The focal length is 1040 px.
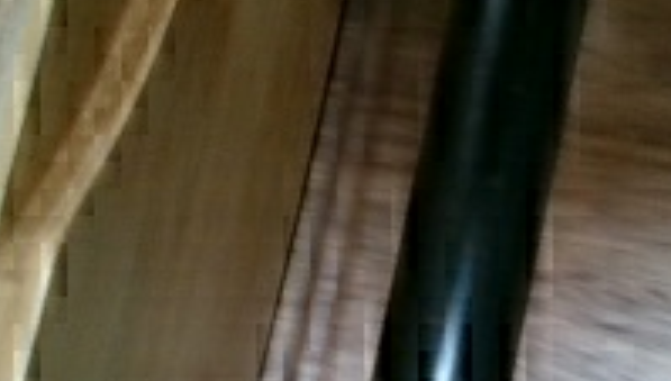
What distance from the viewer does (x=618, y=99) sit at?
223 millimetres

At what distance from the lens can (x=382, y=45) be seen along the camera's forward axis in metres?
0.240

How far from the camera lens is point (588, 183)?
0.728ft

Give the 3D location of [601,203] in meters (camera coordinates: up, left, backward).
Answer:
(-0.003, -0.057, -0.220)

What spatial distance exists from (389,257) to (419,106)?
1.38 inches

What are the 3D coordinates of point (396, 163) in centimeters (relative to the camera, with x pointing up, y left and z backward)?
(0.6, -1.4, -23.4)

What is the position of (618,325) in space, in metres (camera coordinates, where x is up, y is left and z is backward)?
(-0.029, -0.060, -0.215)

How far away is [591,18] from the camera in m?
0.228

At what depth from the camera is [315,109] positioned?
0.238 m

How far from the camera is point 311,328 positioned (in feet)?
0.764

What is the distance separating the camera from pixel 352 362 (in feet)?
0.751

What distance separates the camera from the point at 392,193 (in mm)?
233

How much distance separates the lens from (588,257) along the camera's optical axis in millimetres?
219
